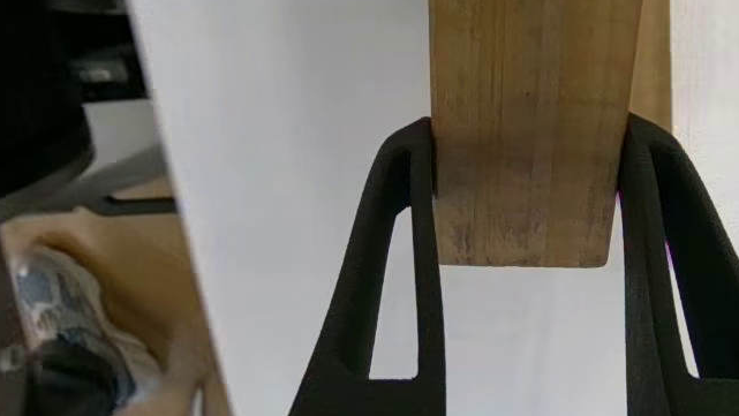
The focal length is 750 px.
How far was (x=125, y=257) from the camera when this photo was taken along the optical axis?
1154 mm

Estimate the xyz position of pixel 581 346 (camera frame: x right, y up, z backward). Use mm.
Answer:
(73, -47, -249)

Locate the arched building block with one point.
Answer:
(535, 68)

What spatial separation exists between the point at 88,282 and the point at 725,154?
1.118 m

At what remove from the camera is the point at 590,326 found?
0.246 metres

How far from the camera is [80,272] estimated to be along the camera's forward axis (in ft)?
3.907

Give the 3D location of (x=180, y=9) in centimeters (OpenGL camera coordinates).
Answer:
(-5.4, 5.7, -21.9)

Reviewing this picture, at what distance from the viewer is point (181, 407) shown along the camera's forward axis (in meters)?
1.248

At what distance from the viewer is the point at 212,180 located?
9.34 inches

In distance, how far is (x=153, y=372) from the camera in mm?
1232

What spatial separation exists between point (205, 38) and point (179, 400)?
3.645 feet

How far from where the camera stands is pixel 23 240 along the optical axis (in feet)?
3.813

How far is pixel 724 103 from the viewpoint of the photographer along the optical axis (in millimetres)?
222

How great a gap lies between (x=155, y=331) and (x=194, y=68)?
1039 mm
